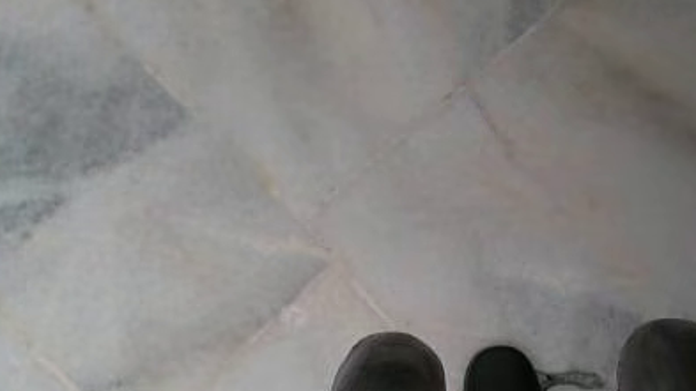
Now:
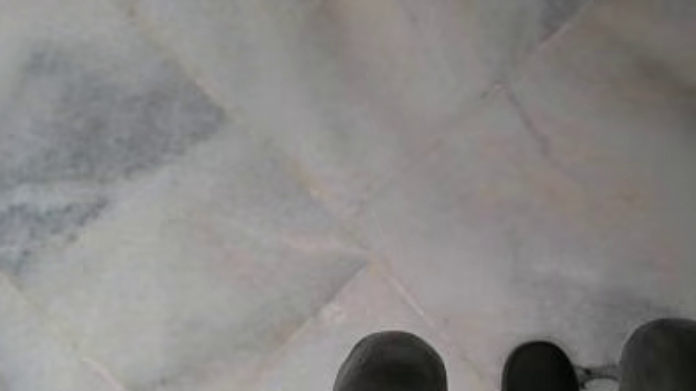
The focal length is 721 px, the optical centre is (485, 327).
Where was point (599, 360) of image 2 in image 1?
[562, 365]
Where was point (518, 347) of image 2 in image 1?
[479, 352]
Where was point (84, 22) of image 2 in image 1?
[41, 15]
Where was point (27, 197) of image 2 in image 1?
out of view
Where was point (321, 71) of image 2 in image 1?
[283, 70]
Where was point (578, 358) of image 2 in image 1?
[540, 363]
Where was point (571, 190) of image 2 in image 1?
[535, 194]
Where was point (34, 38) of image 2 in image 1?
out of view
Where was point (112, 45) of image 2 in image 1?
[70, 39]
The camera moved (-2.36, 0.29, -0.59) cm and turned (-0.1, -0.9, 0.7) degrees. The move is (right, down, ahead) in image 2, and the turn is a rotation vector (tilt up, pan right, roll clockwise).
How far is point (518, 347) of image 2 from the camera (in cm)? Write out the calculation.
Match in image 1: (479, 352)
Lens distortion: small
With the camera's turn undone = (479, 352) rotated by (0.1, 0.9, -0.7) degrees = (491, 351)
Parallax in x = 491 - 518 = -27 px
Pixels from centre = 491 - 485 = 6 px
Depth = (focal length * move right - pixels from centre * move ahead) / parallax = (721 * (-2.36) - 6 * (-0.59)) / (-27) = (-1701.56 - (-3.54)) / (-27) = -1698.02 / (-27) = 62.9 cm
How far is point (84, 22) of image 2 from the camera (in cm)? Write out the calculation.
Match in image 1: (41, 15)
Lens distortion: small
With the camera's turn undone = (41, 15) rotated by (0.1, 0.9, -0.7) degrees = (52, 22)
Parallax in x = 52 - 84 = -32 px
Pixels from centre = 52 - 485 = -433 px
Depth = (focal length * move right - pixels from centre * move ahead) / parallax = (721 * (-2.36) - (-433) * (-0.59)) / (-32) = (-1701.56 - 255.47) / (-32) = -1957.03 / (-32) = 61.2 cm
